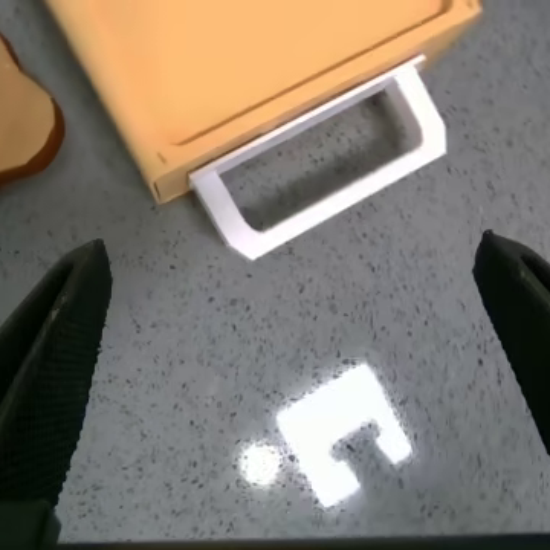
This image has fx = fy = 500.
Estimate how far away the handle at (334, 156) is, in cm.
29.1
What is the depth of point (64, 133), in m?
0.298
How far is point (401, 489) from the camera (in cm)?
32.3
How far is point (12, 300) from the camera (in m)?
0.293
